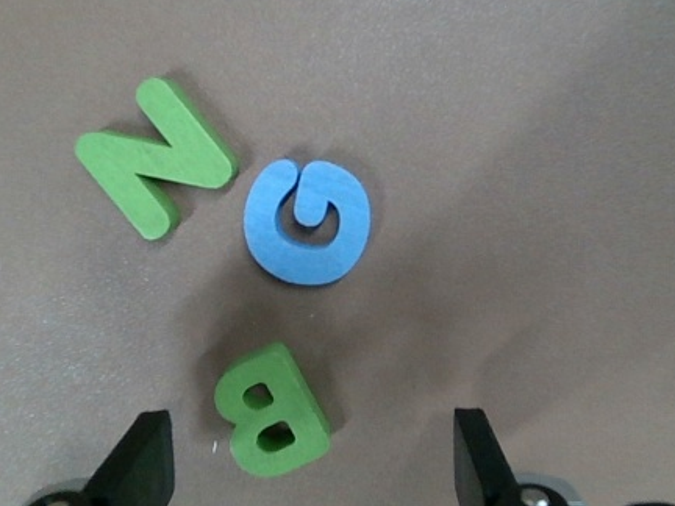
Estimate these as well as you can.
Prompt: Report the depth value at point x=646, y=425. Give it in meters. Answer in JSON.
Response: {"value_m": 0.162}

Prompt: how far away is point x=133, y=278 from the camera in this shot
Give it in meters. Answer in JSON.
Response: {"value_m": 0.162}

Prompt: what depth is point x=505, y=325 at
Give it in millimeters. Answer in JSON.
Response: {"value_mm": 159}

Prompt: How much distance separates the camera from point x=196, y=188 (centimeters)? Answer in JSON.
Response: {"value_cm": 15.6}

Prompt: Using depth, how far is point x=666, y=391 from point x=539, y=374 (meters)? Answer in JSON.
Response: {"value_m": 0.034}

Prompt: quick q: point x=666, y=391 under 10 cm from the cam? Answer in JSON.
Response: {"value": false}

